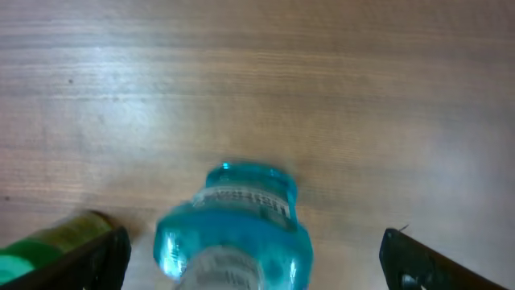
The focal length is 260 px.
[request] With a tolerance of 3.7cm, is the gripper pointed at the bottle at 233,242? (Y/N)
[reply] Y
